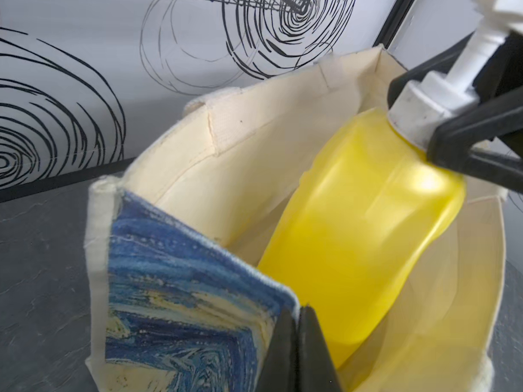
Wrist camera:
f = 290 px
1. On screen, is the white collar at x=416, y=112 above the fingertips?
yes
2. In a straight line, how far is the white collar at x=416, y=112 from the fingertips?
~0.087 m
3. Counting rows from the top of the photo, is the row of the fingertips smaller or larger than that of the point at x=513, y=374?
smaller
